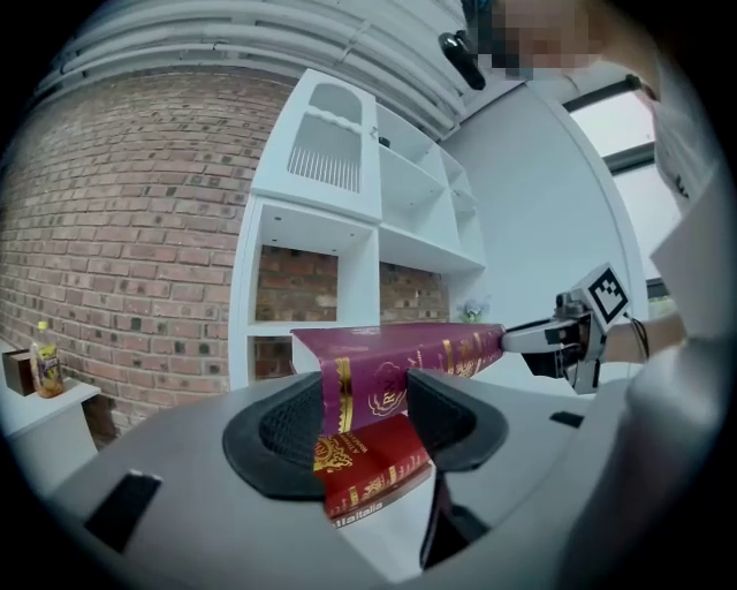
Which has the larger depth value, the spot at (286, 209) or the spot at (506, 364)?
the spot at (506, 364)
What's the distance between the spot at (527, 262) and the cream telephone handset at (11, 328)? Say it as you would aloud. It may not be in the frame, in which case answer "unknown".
unknown
